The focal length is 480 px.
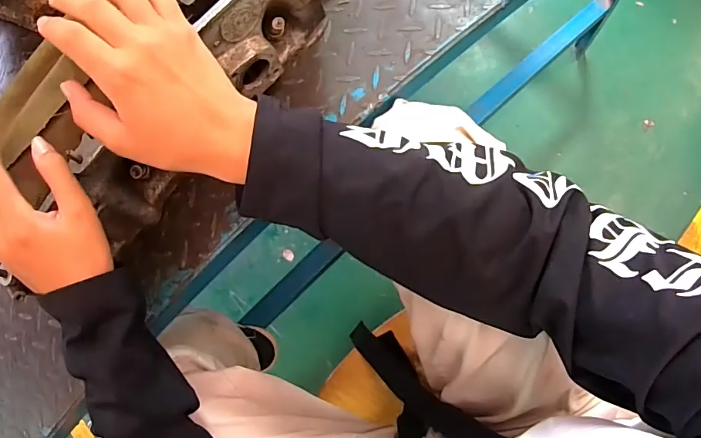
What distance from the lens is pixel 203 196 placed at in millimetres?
435

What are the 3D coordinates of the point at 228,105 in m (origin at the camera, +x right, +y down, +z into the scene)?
(-0.075, -0.065, 0.274)

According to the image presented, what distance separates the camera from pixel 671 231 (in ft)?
3.208

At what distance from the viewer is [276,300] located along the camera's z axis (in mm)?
866

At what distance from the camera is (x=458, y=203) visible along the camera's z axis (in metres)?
0.286

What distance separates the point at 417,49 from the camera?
0.430 metres

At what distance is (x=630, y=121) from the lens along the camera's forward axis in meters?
1.051

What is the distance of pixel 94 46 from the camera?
0.762ft

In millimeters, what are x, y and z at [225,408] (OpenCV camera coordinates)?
(-119, 167, 391)

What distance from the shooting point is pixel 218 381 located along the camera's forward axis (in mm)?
407

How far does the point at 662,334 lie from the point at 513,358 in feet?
0.613

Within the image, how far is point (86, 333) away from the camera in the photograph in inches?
10.76

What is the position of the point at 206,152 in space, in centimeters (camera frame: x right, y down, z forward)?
(-8.7, -3.7, 27.4)
